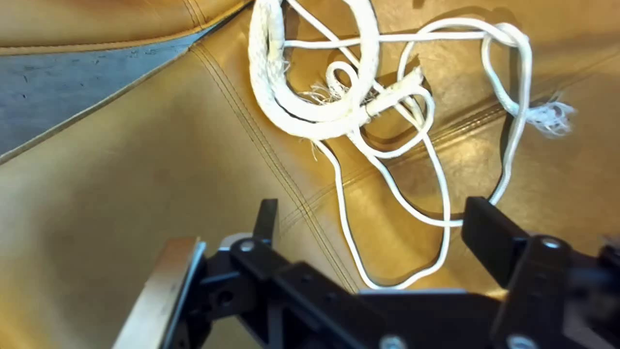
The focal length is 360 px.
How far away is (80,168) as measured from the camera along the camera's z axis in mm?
248

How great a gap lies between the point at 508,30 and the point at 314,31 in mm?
173

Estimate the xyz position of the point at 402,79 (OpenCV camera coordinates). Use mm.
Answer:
(90, -93, 346)

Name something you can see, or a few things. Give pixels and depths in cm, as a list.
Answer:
- thick coil (334,129): 38.0 cm

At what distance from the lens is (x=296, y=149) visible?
0.399 m

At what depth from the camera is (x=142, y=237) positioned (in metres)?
0.275

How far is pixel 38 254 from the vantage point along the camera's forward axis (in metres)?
0.219

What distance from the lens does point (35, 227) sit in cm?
22.0

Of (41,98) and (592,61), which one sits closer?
(592,61)

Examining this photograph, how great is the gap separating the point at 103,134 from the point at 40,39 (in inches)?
2.84

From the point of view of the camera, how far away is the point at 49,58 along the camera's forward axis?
19.28 inches

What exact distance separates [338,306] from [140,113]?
0.271 metres

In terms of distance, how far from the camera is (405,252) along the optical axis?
1.383 feet

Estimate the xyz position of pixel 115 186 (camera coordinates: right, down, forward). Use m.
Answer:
(-0.145, 0.008, 0.265)

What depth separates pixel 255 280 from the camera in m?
0.104

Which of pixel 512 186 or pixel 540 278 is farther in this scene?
pixel 512 186

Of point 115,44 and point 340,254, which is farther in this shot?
point 340,254

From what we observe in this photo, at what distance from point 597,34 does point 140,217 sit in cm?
39.7
